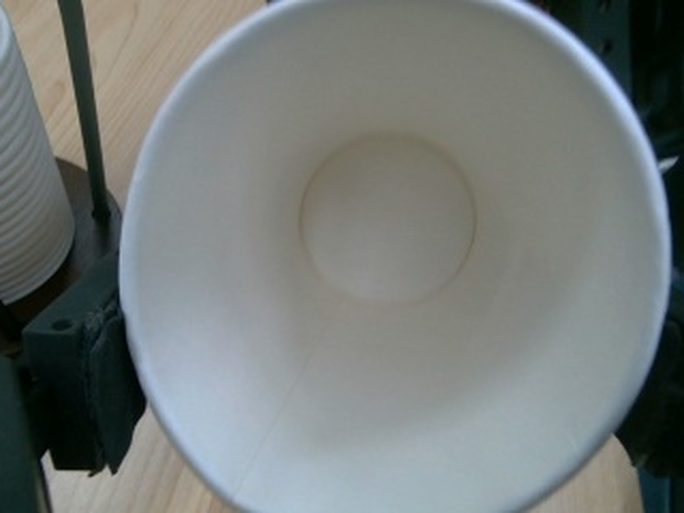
distance from camera to point 20,240 (m)	0.160
nearer of point 150,372 and point 214,35	point 150,372
point 43,101 depth from viewpoint (m)	0.251
point 82,178 depth from viewpoint (m)	0.217
